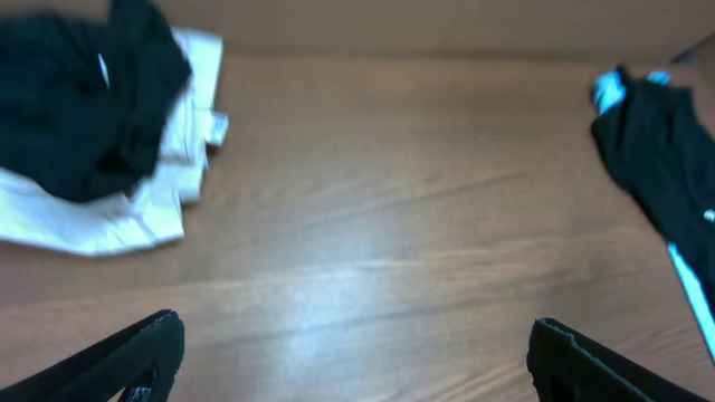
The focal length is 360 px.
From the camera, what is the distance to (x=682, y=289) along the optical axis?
0.595 meters

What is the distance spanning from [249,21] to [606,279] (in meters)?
0.685

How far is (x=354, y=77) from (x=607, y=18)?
497 mm

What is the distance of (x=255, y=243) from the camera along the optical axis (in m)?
0.475

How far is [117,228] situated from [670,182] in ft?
2.939

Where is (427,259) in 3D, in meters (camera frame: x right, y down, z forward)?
(0.098, 0.082, 0.518)

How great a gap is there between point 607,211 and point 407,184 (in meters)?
0.367

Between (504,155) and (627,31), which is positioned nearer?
(504,155)

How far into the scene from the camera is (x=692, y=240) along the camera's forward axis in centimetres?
62.8

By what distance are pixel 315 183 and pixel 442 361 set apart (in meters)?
0.295

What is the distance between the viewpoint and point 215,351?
0.416 metres

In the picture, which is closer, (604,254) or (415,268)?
(415,268)

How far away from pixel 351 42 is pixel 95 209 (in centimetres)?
45.5

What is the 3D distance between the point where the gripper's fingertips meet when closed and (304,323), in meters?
0.378

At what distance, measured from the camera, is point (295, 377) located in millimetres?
423

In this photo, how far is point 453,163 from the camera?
597 millimetres

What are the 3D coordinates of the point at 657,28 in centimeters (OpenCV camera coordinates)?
(61.2, -35.5, 73.6)

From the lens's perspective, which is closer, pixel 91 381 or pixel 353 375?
pixel 91 381

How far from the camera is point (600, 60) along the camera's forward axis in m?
0.799

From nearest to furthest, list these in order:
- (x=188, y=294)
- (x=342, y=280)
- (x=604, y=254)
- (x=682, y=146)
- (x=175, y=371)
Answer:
(x=175, y=371)
(x=188, y=294)
(x=342, y=280)
(x=604, y=254)
(x=682, y=146)

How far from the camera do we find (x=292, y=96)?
1.907ft

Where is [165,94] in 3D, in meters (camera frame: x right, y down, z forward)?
(-0.209, -0.117, 0.390)

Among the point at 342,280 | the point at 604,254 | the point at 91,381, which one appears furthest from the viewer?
the point at 604,254

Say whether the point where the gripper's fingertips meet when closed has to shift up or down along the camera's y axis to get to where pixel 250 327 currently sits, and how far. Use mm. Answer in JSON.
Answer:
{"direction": "down", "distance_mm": 117}

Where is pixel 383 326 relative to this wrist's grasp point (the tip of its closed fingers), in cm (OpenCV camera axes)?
(3.3, 12.7, 37.3)

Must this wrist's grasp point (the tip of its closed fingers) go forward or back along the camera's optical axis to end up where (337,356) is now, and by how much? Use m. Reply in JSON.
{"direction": "forward", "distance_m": 0.347}

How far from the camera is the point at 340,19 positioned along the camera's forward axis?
0.570 meters
